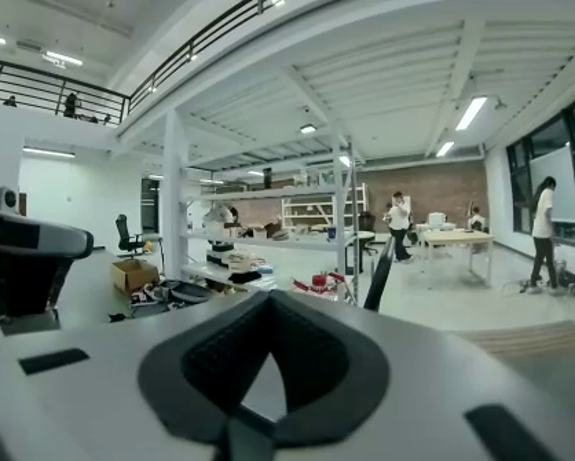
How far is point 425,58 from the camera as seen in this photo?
5.270 ft

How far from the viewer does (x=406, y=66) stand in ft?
5.913

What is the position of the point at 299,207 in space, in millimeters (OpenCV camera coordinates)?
(411, -803, 7148)

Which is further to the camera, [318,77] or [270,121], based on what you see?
[270,121]

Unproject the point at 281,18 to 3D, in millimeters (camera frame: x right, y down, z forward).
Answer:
(-15, -1787, 1211)

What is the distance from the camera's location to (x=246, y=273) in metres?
2.091

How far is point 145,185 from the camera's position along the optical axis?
22.320ft

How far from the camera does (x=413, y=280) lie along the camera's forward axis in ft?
10.919

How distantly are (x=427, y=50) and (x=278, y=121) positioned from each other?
8.493 ft

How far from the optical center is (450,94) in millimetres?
2108

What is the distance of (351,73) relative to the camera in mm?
2027

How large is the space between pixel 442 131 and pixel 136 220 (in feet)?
26.298

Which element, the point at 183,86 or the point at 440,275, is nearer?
the point at 183,86

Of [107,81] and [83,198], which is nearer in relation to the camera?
[83,198]

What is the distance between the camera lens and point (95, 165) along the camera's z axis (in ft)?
13.181

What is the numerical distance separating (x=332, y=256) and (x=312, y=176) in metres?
4.030

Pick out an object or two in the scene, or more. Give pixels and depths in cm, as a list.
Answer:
- handle (380,278): 55.3 cm

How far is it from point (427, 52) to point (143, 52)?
19.806 feet
